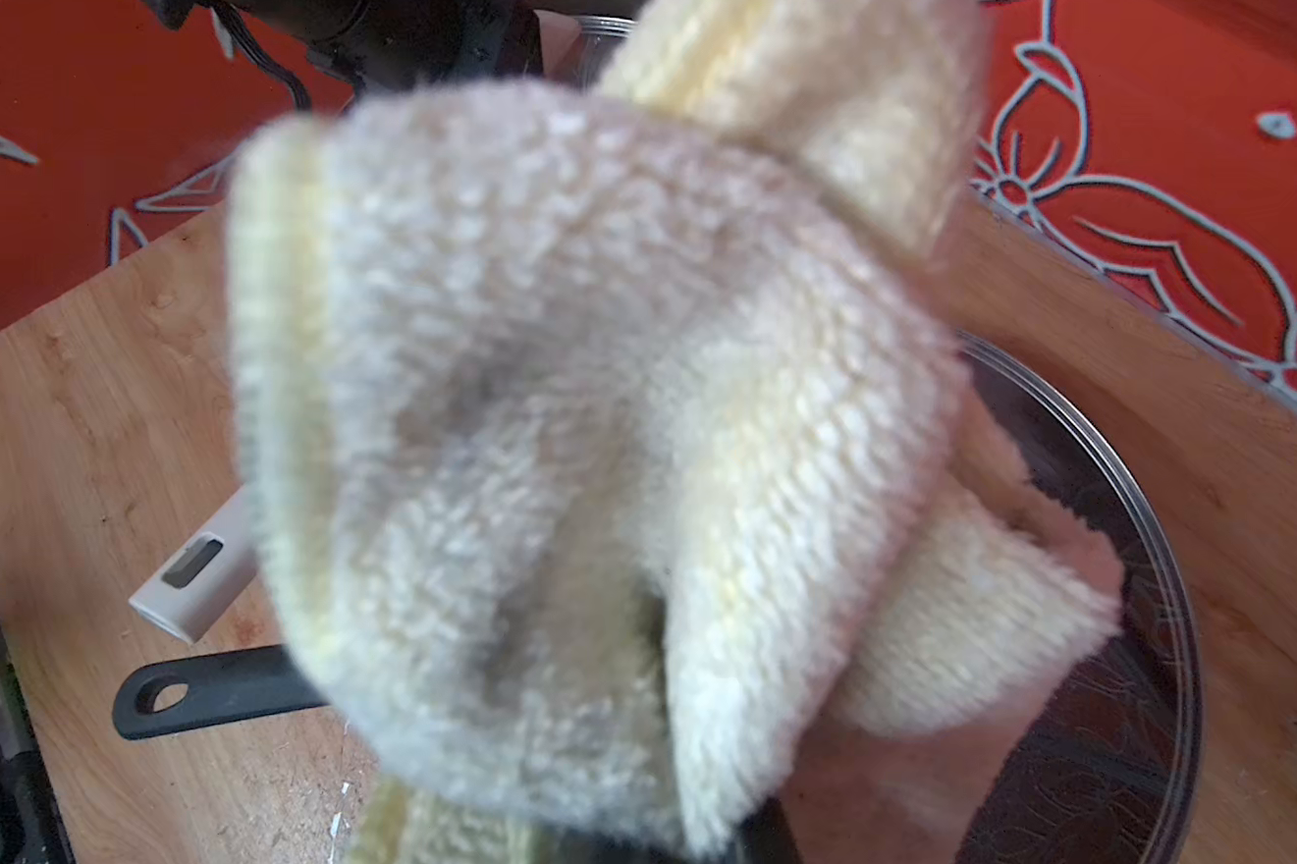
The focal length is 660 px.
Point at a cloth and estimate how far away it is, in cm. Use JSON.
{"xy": [611, 412], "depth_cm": 6.3}
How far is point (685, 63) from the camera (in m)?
0.060
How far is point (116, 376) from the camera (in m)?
0.499
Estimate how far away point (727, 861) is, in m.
0.066
